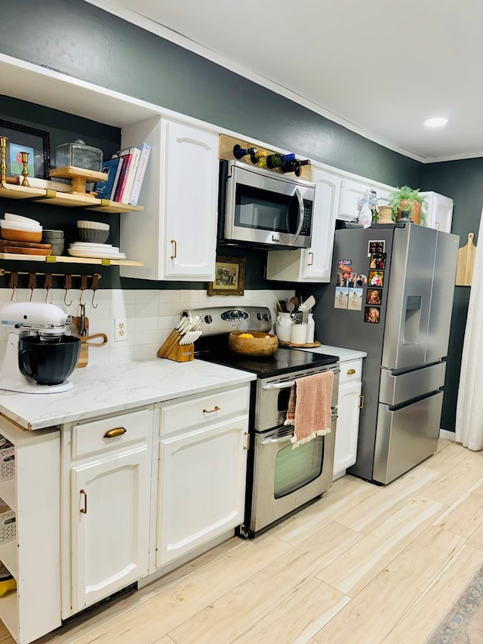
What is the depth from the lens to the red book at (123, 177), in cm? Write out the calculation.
Edges: (125, 154), (120, 202)
True span across the view ≈ 22.7 cm
Span in pixels = √((125 - 120)² + (202 - 154)²) = 48 px
Focal length ≈ 450 px
Distance = focal length × true span / span in pixels = 450 × 22.7 / 48 = 212.8 cm
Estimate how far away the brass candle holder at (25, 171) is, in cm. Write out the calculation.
Edges: (25, 152), (24, 186)
True span across the view ≈ 13.7 cm
Span in pixels = √((25 - 24)² + (186 - 152)²) = 34 px
Distance = focal length × true span / span in pixels = 450 × 13.7 / 34 = 181.3 cm
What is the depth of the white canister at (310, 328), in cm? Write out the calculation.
Edges: (311, 313), (310, 344)
True span across the view ≈ 21.3 cm
Span in pixels = √((311 - 310)² + (344 - 313)²) = 31 px
Distance = focal length × true span / span in pixels = 450 × 21.3 / 31 = 309.2 cm
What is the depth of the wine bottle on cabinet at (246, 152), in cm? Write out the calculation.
Edges: (233, 148), (257, 152)
True span across the view ≈ 13.4 cm
Span in pixels = √((257 - 233)² + (152 - 148)²) = 24 px
Distance = focal length × true span / span in pixels = 450 × 13.4 / 24 = 251.2 cm
